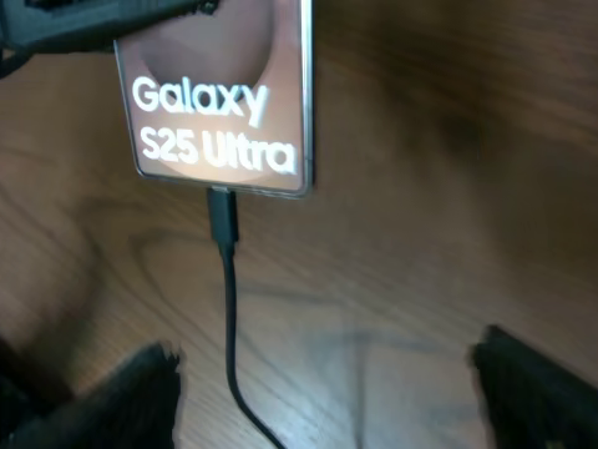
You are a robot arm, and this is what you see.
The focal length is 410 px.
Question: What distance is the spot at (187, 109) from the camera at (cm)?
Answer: 14.2 cm

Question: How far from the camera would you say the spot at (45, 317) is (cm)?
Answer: 42.0 cm

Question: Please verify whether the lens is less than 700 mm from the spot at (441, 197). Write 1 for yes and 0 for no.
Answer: 1

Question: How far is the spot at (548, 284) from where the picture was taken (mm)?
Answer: 277 mm

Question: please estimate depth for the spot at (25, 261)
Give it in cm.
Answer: 44.9 cm

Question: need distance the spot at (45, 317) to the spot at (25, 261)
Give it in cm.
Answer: 7.3 cm

